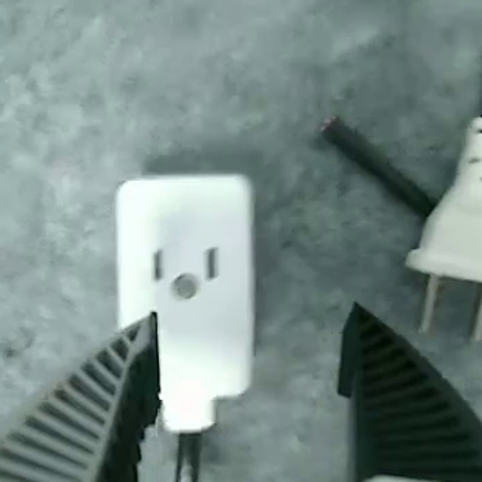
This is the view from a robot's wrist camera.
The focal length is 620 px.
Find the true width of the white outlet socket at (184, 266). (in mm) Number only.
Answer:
29
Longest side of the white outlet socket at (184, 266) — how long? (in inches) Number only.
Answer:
2.2
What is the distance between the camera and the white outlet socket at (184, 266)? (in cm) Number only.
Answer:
12.9
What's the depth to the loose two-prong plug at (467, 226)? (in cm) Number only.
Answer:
13.1
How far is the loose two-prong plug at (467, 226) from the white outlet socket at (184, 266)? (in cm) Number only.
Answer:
6.0
